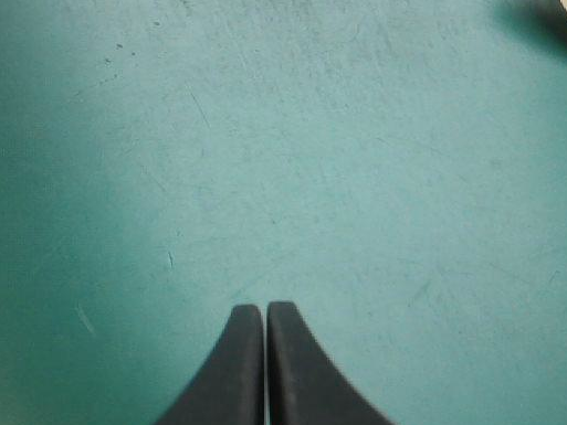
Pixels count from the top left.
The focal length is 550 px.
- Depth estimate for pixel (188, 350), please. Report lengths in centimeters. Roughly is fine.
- About 29 cm
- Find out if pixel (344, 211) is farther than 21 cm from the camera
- Yes
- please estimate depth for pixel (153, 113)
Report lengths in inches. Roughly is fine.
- About 13 in
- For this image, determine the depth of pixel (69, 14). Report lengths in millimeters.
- About 354 mm
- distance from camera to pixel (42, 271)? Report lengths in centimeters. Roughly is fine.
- About 30 cm
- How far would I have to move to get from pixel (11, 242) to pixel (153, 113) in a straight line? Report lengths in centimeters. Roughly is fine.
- About 11 cm
